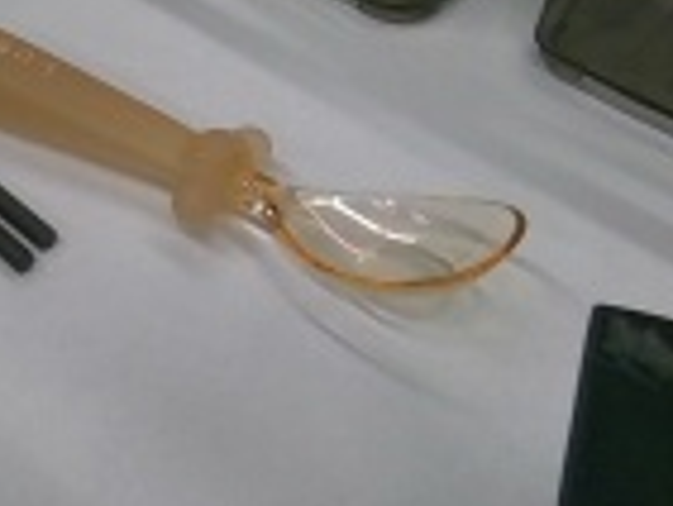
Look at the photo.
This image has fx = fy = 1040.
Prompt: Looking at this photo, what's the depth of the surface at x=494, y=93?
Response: Around 226 millimeters

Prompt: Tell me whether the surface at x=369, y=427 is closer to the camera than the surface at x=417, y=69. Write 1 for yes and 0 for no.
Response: 1

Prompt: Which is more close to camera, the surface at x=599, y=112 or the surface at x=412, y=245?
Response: The surface at x=412, y=245

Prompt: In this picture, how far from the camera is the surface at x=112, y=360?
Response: Around 170 millimeters

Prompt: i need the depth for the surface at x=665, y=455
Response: Around 91 millimeters

